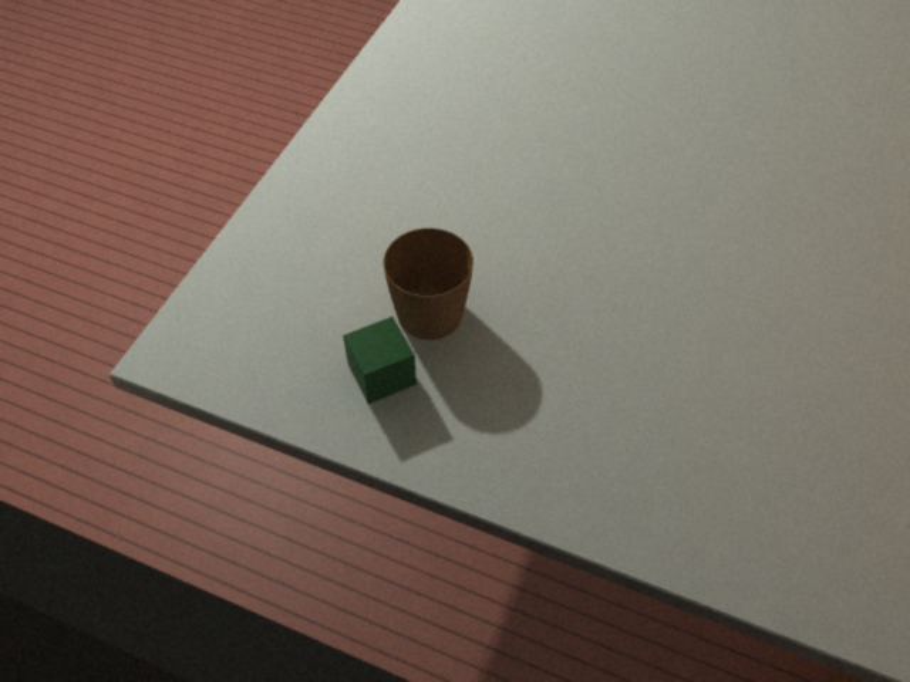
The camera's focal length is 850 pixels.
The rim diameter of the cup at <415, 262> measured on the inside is 9.6cm.
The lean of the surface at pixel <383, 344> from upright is 90°.
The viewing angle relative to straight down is 35°.
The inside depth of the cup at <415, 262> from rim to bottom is 8.9cm.
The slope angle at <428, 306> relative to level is 85°.
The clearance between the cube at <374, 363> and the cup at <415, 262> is 1.5cm.
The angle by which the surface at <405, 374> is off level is 90°.
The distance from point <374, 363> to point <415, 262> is 15.6cm.
